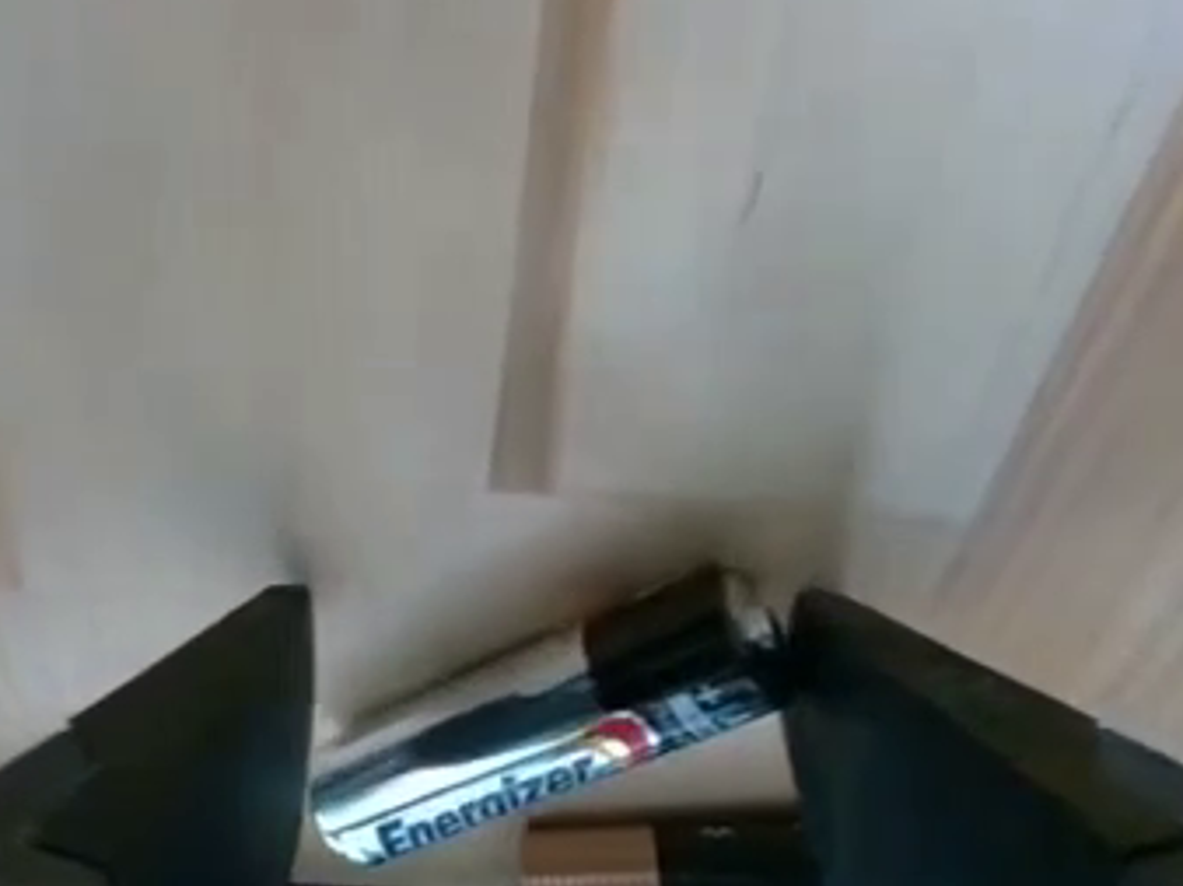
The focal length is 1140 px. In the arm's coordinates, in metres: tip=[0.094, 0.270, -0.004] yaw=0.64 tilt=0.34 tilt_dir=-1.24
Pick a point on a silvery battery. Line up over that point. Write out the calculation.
Silvery battery: pixel (631, 684)
Going straight down, the gripper lands at: (539, 636)
Offset right in the image ≈ 0.008 m
Offset up in the image ≈ 0.001 m
Image right, in the arm's axes = (cos(yaw), sin(yaw)) = (cos(0.64), sin(0.64)) = (0.802, 0.597)
Image up, in the arm's axes = (-sin(yaw), cos(yaw)) = (-0.597, 0.802)
Move = offset right × image right + offset up × image up = 0.008 × (0.802, 0.597) + 0.001 × (-0.597, 0.802) = (0.006, 0.006) m
Target = tip + move = (0.094, 0.270) + (0.006, 0.006) = (0.100, 0.276) m
Length of the move = √(0.006² + 0.006²) = 0.008 m
Lined up already (within 0.02 m)? 0.008 < 0.02, so yes
